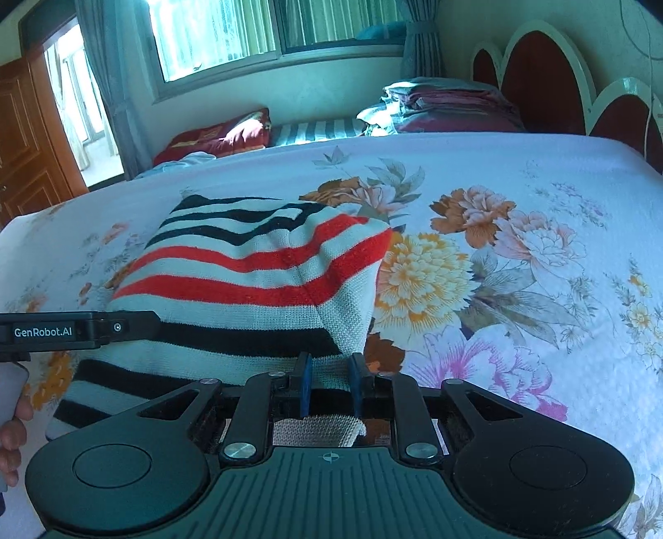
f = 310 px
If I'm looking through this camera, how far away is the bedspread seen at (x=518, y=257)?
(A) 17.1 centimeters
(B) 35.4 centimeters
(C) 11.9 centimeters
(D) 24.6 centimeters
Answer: (D)
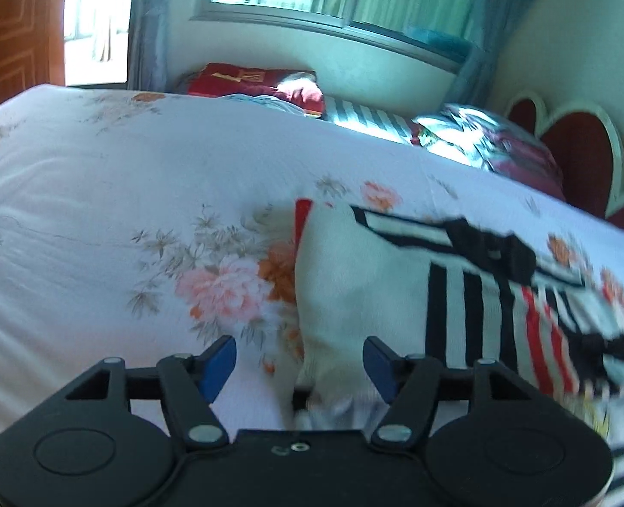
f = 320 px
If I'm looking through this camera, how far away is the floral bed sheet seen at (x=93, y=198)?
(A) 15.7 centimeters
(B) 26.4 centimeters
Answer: (B)
